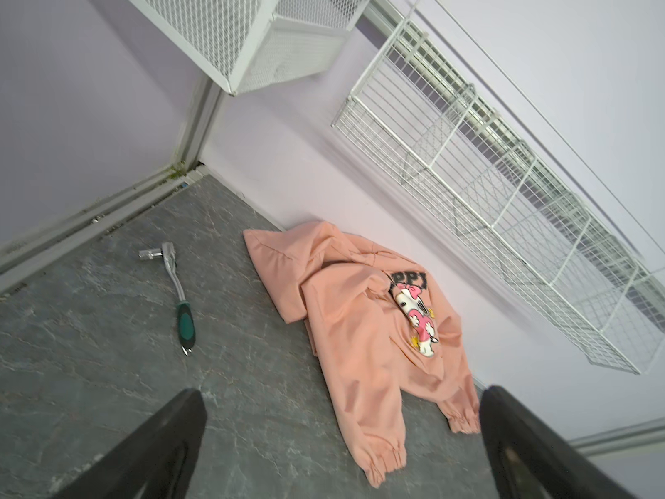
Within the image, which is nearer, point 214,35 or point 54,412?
point 214,35

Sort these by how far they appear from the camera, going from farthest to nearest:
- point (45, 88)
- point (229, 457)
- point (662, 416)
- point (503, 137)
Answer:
point (662, 416) → point (503, 137) → point (229, 457) → point (45, 88)

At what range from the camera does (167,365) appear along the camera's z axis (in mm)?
333

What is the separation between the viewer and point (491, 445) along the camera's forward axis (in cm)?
8.4

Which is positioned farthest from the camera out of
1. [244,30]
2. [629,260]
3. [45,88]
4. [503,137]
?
[629,260]

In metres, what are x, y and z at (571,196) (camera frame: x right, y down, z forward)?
(0.376, -0.078, 0.434)

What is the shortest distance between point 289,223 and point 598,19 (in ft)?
1.78

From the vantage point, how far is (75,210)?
38.9cm

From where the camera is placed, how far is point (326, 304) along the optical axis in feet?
1.55

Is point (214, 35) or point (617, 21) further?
point (617, 21)

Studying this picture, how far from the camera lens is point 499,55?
0.38 meters

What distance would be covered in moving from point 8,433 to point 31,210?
221mm

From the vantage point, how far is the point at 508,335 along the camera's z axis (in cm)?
64.4

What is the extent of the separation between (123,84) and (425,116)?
1.346 feet

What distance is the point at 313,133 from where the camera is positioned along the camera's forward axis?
0.51 metres

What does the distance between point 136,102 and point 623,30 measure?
622mm

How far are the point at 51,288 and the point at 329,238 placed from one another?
0.38m

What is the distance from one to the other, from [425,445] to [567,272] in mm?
392

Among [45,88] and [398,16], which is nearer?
[45,88]

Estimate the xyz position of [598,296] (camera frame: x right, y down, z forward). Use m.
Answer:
(0.505, 0.084, 0.525)

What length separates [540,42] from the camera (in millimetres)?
360

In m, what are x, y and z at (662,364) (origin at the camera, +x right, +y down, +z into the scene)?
(0.703, 0.228, 0.586)

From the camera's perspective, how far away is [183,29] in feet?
0.62
